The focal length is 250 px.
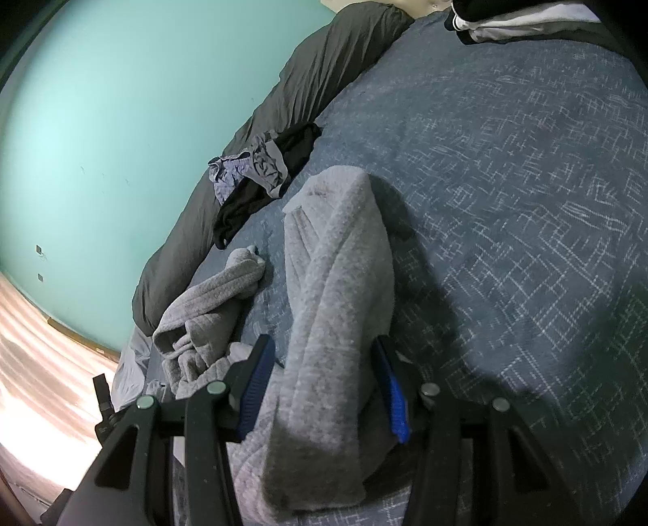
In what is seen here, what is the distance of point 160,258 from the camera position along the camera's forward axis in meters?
0.945

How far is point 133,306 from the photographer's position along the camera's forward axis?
0.995m

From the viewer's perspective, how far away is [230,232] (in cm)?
66.3

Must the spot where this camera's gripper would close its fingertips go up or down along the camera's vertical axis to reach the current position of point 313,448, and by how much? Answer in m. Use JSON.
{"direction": "down", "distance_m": 0.031}

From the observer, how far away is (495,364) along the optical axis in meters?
0.094

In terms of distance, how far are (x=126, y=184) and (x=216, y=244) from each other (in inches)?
30.97

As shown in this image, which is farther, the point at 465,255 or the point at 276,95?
the point at 276,95

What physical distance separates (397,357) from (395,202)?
15.7cm

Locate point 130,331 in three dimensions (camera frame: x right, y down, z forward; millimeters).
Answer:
(-1397, 400, 1373)

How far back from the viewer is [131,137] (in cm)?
76.9

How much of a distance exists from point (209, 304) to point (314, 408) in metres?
0.253

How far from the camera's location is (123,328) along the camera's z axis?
1.347m

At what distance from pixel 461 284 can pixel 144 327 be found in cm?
137.1

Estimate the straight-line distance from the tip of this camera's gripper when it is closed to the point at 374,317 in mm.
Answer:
31

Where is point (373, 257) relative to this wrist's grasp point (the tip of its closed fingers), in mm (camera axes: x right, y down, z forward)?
(30, -48, 22)

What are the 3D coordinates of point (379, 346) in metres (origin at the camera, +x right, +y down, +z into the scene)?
(0.025, 0.032, 0.108)

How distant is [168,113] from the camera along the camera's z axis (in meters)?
0.770

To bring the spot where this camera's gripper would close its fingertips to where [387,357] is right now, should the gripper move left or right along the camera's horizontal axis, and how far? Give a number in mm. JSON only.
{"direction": "right", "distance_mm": 26}

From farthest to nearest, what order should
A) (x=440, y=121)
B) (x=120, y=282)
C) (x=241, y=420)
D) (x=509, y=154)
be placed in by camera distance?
(x=120, y=282) > (x=440, y=121) > (x=509, y=154) > (x=241, y=420)

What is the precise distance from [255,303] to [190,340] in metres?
0.104

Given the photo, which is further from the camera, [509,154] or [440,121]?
[440,121]

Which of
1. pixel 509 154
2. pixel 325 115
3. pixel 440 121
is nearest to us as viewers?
pixel 509 154

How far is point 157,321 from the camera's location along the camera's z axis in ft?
3.274

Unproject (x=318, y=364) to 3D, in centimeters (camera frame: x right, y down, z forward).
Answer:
(-0.2, 3.8, 10.4)

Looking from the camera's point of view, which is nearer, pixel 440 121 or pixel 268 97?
pixel 440 121

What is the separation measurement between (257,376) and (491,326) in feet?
0.375

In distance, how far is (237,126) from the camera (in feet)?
2.930
